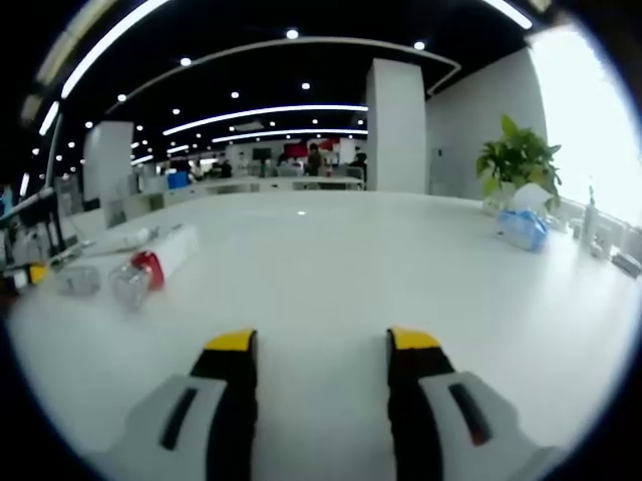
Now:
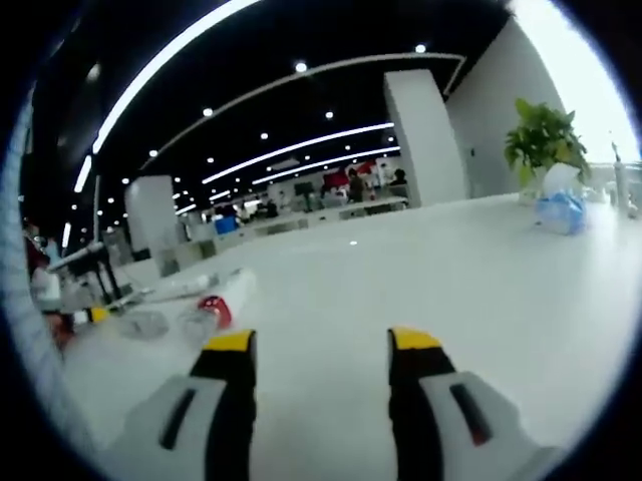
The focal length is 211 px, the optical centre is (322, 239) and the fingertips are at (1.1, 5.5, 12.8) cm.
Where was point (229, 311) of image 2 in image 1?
[161, 270]
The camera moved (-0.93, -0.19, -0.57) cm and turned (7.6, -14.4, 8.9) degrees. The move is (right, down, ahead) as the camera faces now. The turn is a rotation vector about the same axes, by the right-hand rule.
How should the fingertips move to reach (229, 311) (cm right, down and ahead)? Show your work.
Same point in image 1: (161, 270)
Lens distortion: too large to triangulate
Depth by eye ≈ 20.7 cm
Right of the camera ≈ -10.3 cm
Down from the camera ≈ 8.0 cm
From the fingertips = (right, down, depth) − fingertips = (-10.3, 8.0, 20.7) − (1.1, 5.5, 12.8) = (-11.4, 2.5, 7.9) cm
Between the fingers? no
